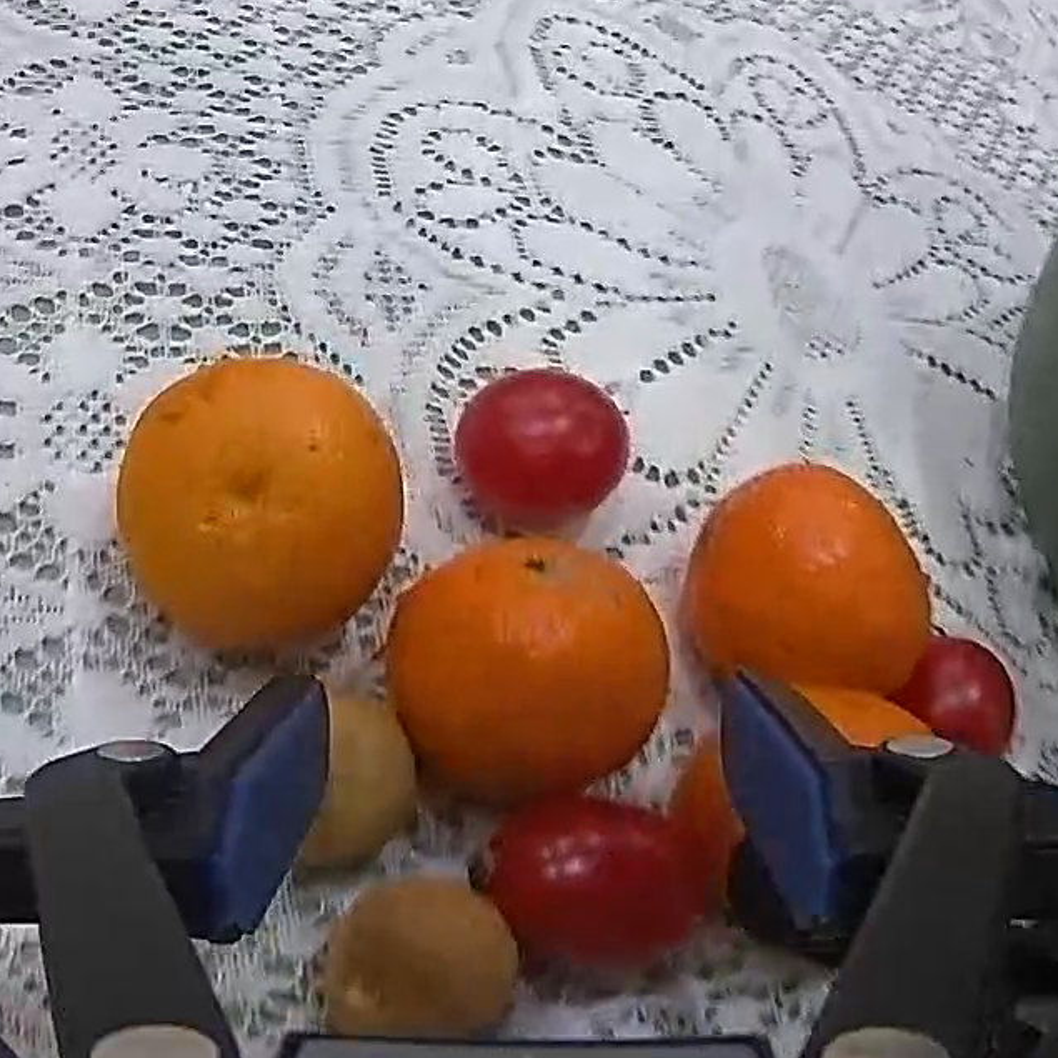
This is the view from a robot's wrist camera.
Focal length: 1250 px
**Taking x to grow rightward, would the offset dx = x_centre - x_object for the orange at x=264, y=495 be positive or negative?**
positive

**Suppose the planner mirrors the frame horizontally. Which side, right or left, holds the orange at x=264, y=495?**
right

